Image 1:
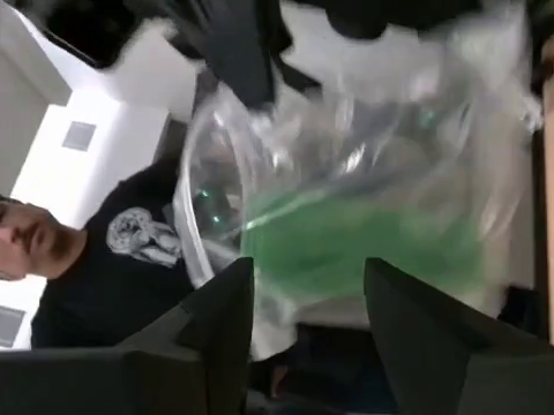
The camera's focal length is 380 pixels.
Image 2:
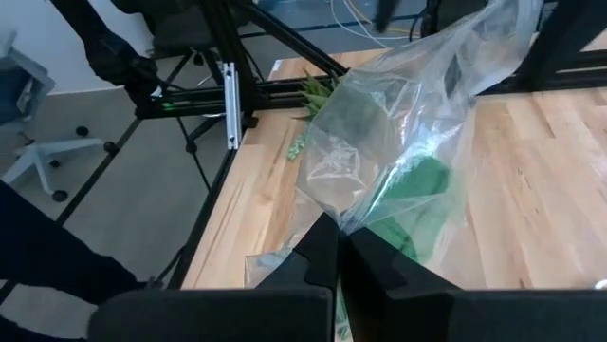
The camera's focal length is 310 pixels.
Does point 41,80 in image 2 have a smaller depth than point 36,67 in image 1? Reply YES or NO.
YES.
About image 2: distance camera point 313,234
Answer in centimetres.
8.6
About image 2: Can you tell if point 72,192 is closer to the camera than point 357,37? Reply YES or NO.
YES.
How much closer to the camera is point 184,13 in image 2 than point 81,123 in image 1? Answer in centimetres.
181.2
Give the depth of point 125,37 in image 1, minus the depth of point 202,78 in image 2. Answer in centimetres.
-220.9
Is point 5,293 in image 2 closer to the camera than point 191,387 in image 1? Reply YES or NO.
NO.
